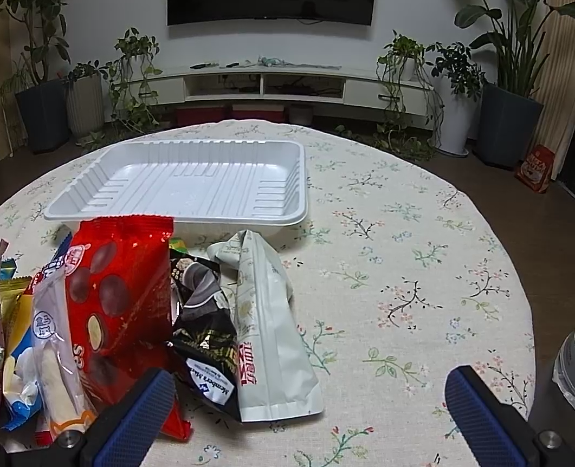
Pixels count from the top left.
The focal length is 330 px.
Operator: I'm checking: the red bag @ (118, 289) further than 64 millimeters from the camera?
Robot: yes
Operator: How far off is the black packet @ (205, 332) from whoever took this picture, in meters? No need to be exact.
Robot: 0.16
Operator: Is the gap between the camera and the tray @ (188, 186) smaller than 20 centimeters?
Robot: no
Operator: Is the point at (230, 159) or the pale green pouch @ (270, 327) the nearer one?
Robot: pale green pouch @ (270, 327)
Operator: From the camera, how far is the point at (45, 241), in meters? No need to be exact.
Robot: 0.29
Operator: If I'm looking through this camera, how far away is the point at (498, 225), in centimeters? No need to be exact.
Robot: 135
